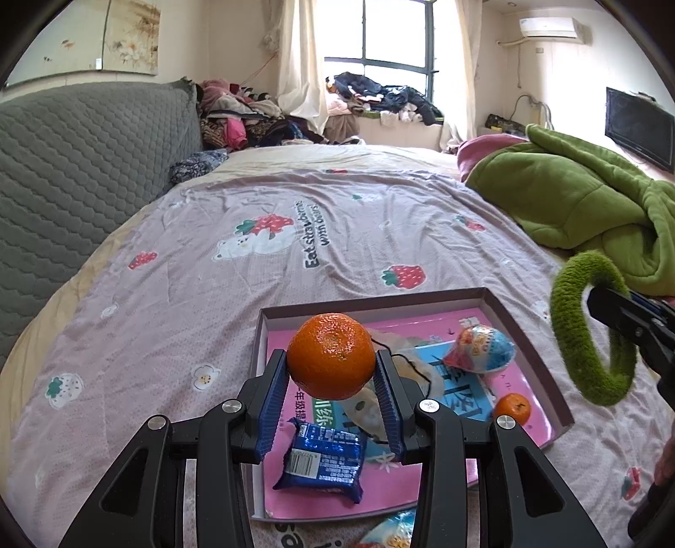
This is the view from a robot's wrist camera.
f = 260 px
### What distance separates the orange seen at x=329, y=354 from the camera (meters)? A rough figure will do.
The depth is 0.10 m.

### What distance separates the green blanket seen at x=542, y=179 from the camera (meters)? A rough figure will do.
The depth is 0.47 m.

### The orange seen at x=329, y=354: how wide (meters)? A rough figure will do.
It measures about 0.04 m.

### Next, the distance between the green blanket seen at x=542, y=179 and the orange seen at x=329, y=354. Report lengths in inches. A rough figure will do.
29 in

